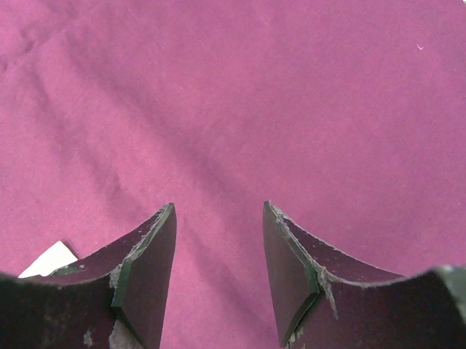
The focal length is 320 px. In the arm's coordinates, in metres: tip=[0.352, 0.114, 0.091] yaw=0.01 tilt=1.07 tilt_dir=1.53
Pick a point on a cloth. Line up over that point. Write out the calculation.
Cloth: at (336, 108)
Spot straight below the gripper: (209, 217)
Gap right in the picture ≈ 0.099 m
Gap up in the picture ≈ 0.086 m
Picture right, in the arm's axes = (cos(yaw), sin(yaw)) = (cos(0.01), sin(0.01)) = (1.000, 0.010)
Picture up, in the arm's axes = (-sin(yaw), cos(yaw)) = (-0.010, 1.000)
Move = gap right × picture right + gap up × picture up = 0.099 × (1.000, 0.010) + 0.086 × (-0.010, 1.000) = (0.098, 0.087) m
Target = tip + move = (0.352, 0.114) + (0.098, 0.087) = (0.450, 0.201) m
Length of the move = √(0.098² + 0.087²) = 0.131 m
Already lined up (within 0.02 m)? 0.131 ≥ 0.02, so no
